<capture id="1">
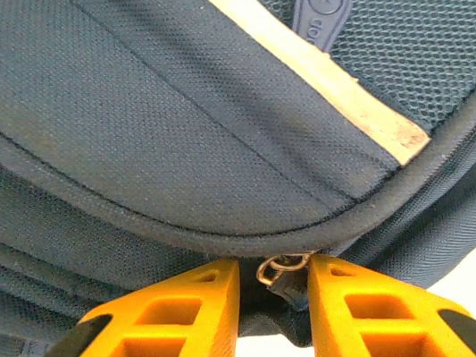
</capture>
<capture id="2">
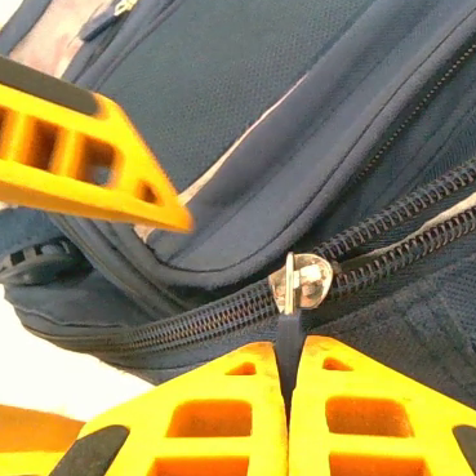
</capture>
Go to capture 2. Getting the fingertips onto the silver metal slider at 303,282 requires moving 2 mm to the right, 9 mm up and 14 mm forward.
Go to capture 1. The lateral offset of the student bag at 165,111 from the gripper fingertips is 21 mm to the left.
